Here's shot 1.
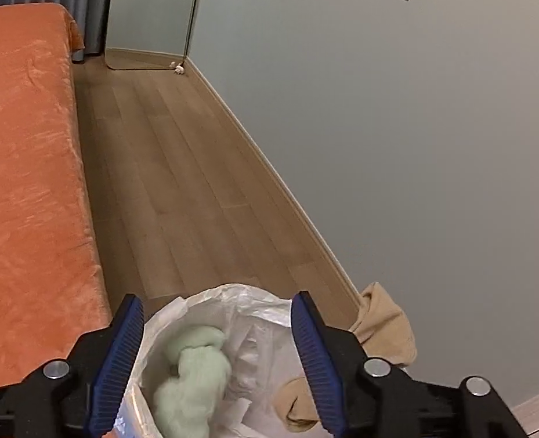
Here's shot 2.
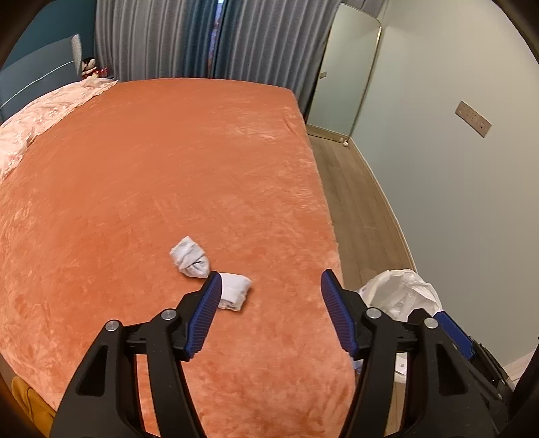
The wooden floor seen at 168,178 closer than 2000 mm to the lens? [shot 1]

yes

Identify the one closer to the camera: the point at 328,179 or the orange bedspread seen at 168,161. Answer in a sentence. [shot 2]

The orange bedspread seen at 168,161 is closer to the camera.

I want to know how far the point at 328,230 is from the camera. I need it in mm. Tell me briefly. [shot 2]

About 472 mm.

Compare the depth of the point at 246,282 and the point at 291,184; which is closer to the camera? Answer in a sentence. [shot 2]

The point at 246,282 is nearer.

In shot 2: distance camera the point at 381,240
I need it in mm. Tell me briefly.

About 1173 mm from the camera.

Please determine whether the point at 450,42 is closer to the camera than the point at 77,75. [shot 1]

yes

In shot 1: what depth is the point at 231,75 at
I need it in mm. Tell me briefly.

About 1599 mm.

